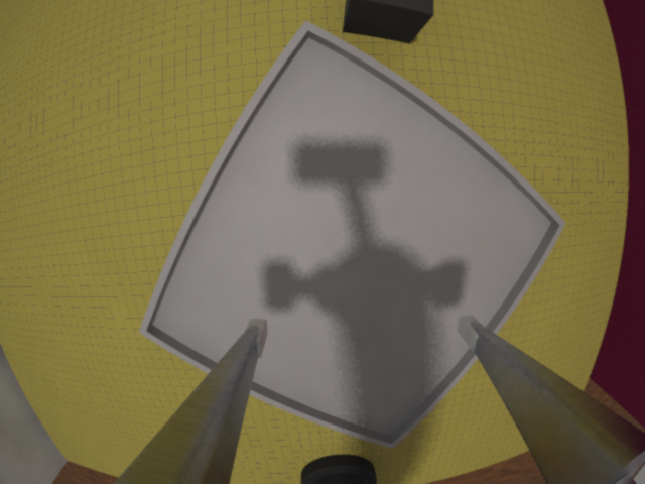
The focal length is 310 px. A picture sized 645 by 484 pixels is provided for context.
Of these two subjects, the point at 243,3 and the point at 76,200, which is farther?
the point at 76,200

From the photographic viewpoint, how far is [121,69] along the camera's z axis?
193 mm

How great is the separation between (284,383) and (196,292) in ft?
0.372

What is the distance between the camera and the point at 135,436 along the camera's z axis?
0.281m

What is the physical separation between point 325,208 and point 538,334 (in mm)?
265

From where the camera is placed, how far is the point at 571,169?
0.226 meters

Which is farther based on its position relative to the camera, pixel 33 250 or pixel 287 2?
pixel 33 250

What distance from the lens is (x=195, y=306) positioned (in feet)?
0.784

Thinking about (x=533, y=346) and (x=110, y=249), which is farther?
(x=533, y=346)

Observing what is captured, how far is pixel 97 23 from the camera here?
0.587ft

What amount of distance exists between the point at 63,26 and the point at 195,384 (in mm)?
386

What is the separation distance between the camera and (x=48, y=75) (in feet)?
0.608

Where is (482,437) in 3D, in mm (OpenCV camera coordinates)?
(201, 246, 299)

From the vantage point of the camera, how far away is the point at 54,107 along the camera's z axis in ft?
0.637

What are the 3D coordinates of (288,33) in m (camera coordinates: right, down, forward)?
(-0.026, -0.157, 0.196)

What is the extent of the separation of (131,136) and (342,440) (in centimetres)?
35.4

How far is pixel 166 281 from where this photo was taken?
225 mm

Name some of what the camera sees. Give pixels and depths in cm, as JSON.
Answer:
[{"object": "tray", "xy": [350, 244], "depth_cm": 23.2}]
